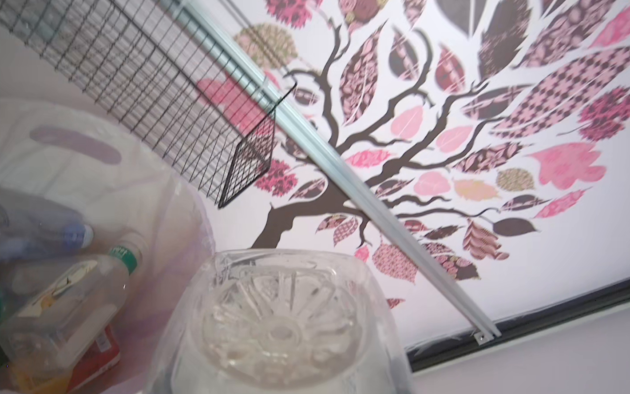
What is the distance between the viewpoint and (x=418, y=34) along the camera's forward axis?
427 millimetres

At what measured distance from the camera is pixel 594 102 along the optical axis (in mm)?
509

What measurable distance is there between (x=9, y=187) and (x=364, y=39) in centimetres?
47.4

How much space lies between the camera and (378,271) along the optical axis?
74.7cm

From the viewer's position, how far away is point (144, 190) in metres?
0.355

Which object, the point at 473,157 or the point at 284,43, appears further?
the point at 473,157

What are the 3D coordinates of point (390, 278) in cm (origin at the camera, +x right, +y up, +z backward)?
(17.9, -18.6, -76.8)

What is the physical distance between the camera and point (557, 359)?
30.74 inches

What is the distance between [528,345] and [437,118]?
65.3cm

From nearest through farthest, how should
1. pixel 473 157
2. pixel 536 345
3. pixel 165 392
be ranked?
pixel 165 392 < pixel 473 157 < pixel 536 345

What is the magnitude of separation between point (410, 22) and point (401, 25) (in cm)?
1.1

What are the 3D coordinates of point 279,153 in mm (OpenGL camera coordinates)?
(-67, 73, -530)

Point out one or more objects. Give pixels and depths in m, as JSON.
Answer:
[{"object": "dropped bottles", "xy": [29, 308], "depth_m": 0.241}]

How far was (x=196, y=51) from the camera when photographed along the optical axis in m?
0.406

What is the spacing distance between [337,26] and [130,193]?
0.346 metres

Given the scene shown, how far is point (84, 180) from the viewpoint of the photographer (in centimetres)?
33.2

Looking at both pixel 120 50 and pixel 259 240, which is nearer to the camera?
pixel 120 50

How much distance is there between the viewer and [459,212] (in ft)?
2.083
